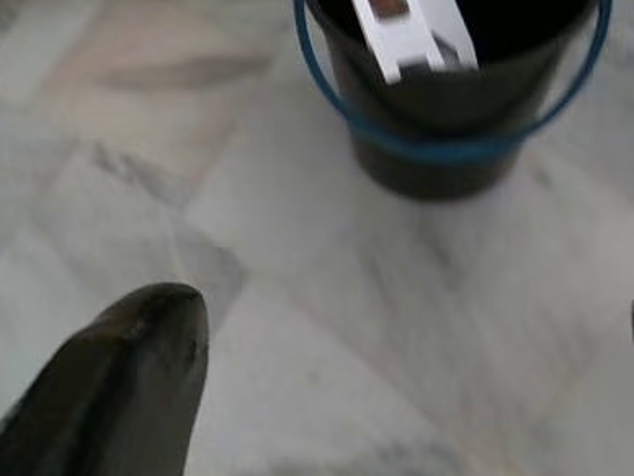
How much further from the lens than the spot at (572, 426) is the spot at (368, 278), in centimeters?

Approximately 11.2 cm.

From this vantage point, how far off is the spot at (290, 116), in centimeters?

Around 92.9 cm.

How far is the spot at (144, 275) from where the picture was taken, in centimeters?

Maybe 84.6 cm.

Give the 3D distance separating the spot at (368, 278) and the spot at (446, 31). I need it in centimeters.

About 31.4 cm, straight-line.

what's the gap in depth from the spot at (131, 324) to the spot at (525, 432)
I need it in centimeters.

The spot at (525, 432) is 62.4 cm farther back.

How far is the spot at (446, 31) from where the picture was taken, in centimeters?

It's about 61.5 cm away.

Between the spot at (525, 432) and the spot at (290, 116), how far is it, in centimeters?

Around 51.2 cm, point to point.

